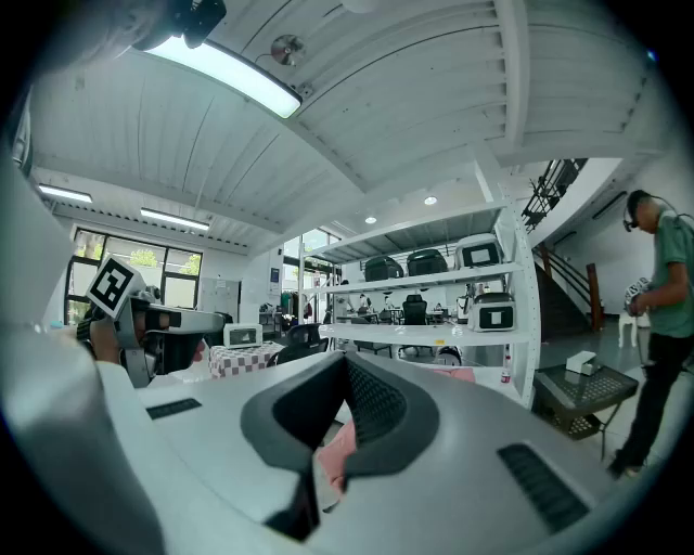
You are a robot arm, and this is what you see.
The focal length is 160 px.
pixel x=197, y=297 depth estimate (cm)	327
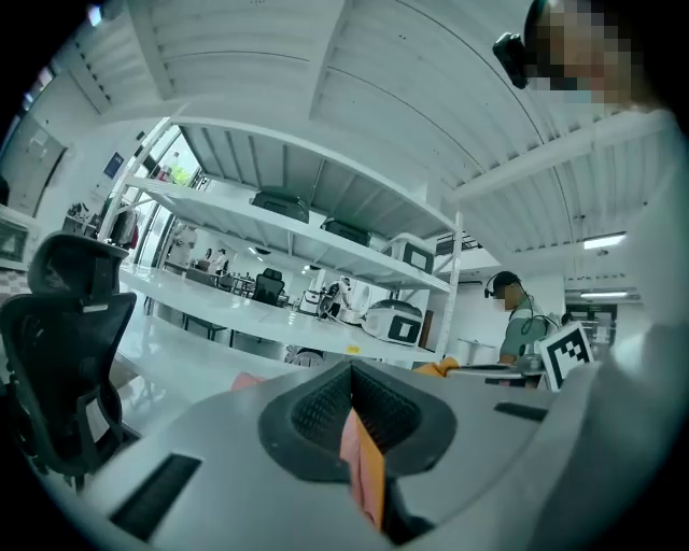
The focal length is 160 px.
pixel x=449, y=313 depth estimate (cm)	89
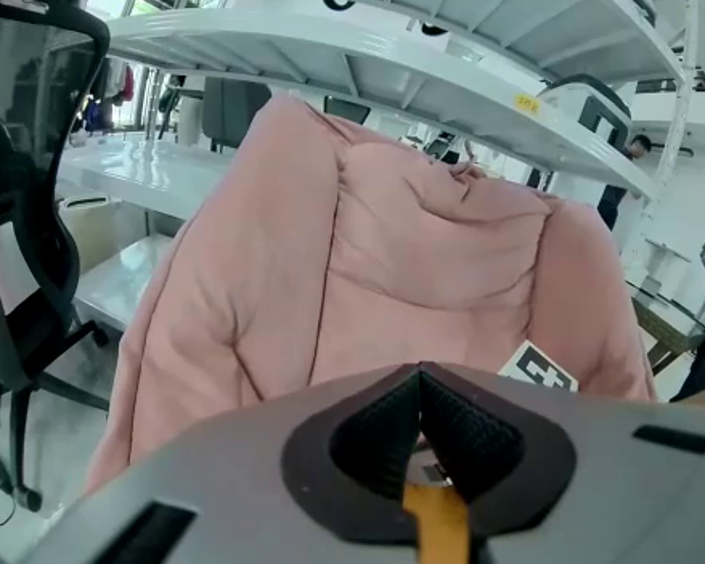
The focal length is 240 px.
pixel x=275, y=138 depth estimate (cm)	26
